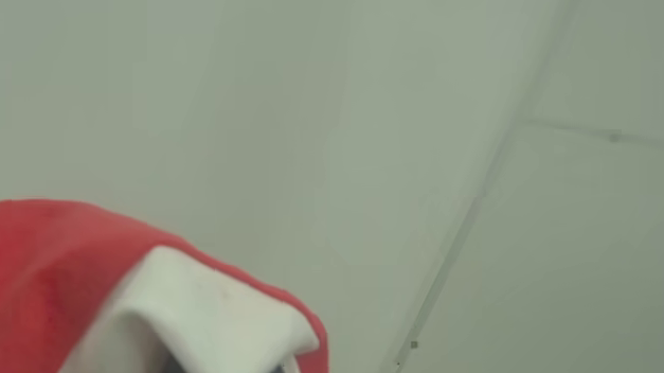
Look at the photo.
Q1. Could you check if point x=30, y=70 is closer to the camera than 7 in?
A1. no

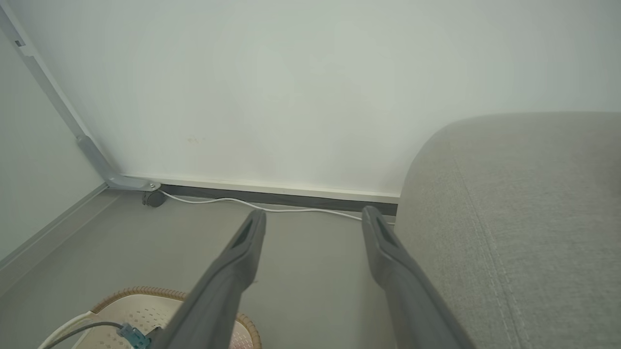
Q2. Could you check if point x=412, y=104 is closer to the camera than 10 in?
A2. no

